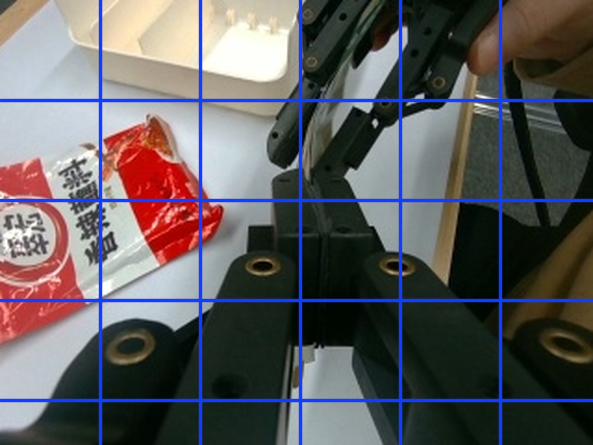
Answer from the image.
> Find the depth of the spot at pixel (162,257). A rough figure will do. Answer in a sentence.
The distance from the camera to the spot at pixel (162,257) is 30 cm.
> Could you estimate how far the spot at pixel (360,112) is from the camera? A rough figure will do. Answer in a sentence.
The scene depth at the spot at pixel (360,112) is 17 cm.
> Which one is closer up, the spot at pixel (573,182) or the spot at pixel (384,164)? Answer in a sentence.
Depth-wise, of the spot at pixel (573,182) and the spot at pixel (384,164), the nearer is the spot at pixel (384,164).
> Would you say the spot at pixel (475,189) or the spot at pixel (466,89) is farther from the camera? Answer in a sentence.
From the camera's viewpoint, the farther of the spot at pixel (475,189) and the spot at pixel (466,89) is the spot at pixel (475,189).
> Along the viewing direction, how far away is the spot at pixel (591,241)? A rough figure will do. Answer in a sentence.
In this image, the depth of the spot at pixel (591,241) is roughly 30 cm.
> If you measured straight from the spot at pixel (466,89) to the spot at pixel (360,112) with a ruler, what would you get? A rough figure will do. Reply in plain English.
Straight-line distance, the spot at pixel (466,89) to the spot at pixel (360,112): 28 cm.
